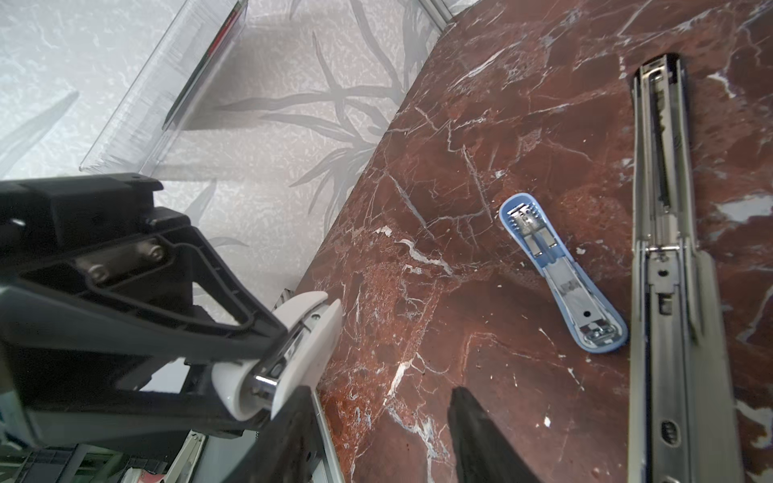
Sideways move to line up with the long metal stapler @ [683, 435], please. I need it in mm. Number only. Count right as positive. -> +132
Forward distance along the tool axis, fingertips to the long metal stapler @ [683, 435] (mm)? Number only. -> 6
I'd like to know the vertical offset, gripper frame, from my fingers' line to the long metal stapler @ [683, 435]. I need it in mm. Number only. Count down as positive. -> +33
